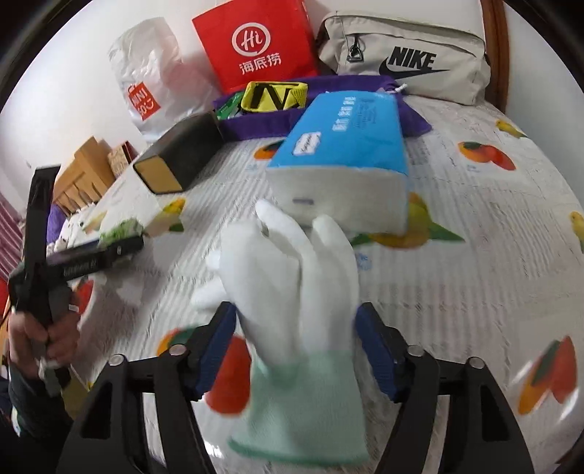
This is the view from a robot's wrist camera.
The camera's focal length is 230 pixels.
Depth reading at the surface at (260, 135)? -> 284 millimetres
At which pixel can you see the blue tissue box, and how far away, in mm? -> (347, 146), 124 millimetres
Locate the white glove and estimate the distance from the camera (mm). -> (292, 292), 116 millimetres
